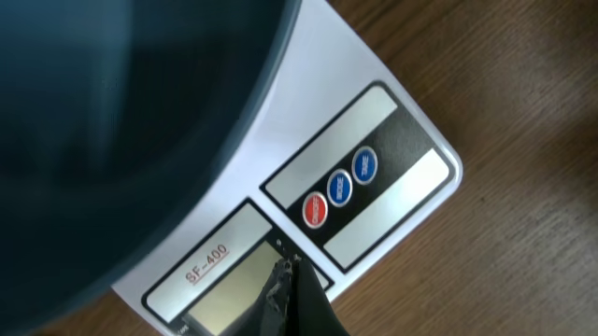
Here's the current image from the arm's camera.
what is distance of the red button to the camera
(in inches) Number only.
5.2
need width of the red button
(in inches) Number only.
0.4
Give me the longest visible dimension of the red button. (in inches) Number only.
0.6
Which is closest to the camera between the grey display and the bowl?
bowl
